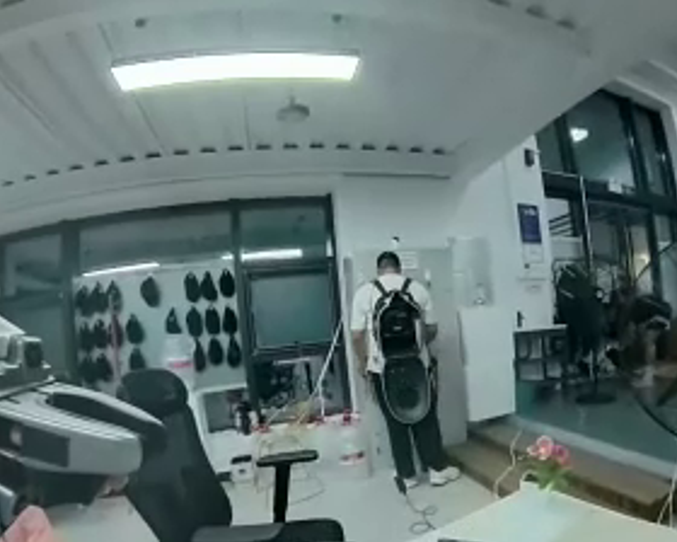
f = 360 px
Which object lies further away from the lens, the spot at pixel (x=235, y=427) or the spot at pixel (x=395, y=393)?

The spot at pixel (x=235, y=427).

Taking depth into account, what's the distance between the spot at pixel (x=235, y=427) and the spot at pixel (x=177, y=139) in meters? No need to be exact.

2.4 m.

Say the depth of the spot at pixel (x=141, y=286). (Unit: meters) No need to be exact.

3.3 m.

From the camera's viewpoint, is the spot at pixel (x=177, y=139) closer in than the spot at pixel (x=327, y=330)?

Yep.

